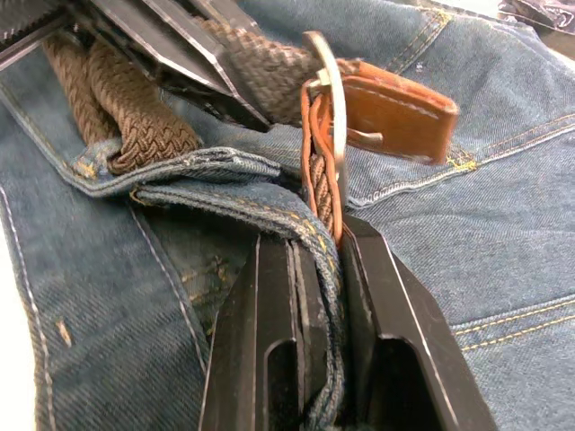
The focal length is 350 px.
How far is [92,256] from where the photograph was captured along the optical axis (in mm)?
111

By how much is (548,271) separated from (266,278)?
144mm

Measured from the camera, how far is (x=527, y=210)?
0.17m

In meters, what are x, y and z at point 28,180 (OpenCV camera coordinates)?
(-0.094, -0.013, 0.128)

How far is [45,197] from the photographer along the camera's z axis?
0.12 metres

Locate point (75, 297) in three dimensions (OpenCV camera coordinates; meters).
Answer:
(-0.061, 0.024, 0.101)

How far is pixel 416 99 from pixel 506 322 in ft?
0.30

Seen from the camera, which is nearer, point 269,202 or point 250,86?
point 269,202

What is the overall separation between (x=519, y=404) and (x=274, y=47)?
0.451 feet

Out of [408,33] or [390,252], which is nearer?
[390,252]

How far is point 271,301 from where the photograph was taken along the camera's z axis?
61mm

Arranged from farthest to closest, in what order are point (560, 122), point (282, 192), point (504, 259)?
point (560, 122) > point (504, 259) > point (282, 192)

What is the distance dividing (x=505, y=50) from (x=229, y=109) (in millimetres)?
215

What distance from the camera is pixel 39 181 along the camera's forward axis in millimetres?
128

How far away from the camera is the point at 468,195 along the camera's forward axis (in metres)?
0.17

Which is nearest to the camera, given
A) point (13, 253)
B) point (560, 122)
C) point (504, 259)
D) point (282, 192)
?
point (282, 192)

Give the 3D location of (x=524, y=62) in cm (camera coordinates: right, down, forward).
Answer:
(15.7, -10.2, 23.2)

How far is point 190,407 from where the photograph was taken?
88 millimetres

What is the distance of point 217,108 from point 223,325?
7.7cm

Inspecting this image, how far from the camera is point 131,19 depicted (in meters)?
0.10

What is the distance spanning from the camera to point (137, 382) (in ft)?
0.30

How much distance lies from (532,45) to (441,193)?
0.528 feet
